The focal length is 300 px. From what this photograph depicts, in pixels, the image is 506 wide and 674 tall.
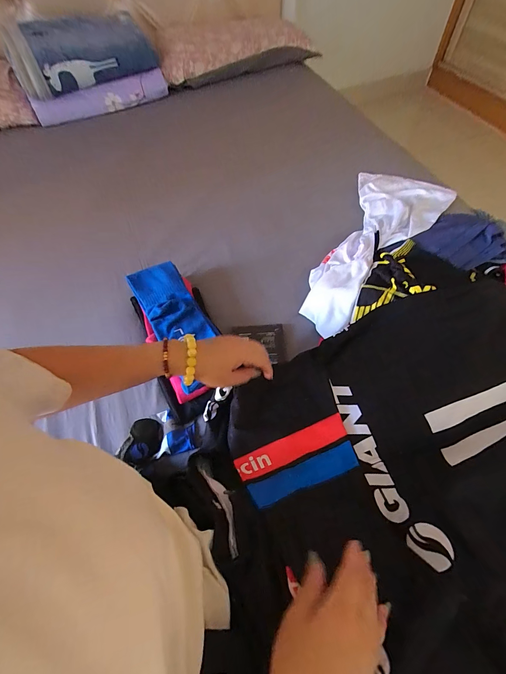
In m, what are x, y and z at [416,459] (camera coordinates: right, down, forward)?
(0.250, 0.188, 0.467)

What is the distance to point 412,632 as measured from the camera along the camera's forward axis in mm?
315

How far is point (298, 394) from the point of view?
530mm

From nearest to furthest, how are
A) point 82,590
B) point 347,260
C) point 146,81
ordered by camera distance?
point 82,590 → point 347,260 → point 146,81

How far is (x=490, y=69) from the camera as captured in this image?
1457 mm

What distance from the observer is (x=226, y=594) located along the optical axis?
1.060 feet

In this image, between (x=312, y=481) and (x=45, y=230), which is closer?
(x=312, y=481)

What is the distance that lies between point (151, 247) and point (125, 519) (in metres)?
1.40

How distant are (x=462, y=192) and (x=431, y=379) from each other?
1728 millimetres

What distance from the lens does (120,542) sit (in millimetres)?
205

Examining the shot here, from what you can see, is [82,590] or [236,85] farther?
[236,85]

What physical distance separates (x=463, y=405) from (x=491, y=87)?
6.040ft

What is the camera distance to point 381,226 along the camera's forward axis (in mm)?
724

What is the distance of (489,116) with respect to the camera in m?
1.51

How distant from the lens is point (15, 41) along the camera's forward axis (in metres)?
1.22

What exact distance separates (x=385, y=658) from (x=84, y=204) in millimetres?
1654

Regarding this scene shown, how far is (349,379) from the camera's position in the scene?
1.755 ft

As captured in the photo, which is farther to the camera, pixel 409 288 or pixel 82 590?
pixel 409 288

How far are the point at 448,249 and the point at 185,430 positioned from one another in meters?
0.67

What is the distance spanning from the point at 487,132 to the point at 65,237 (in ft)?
7.11

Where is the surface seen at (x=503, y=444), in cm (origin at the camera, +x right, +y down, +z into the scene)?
(36.0, 15.5, 43.9)

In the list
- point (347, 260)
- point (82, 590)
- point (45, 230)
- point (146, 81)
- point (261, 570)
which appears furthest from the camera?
point (45, 230)

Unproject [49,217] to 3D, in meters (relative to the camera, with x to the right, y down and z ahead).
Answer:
(-0.914, -0.539, 1.372)
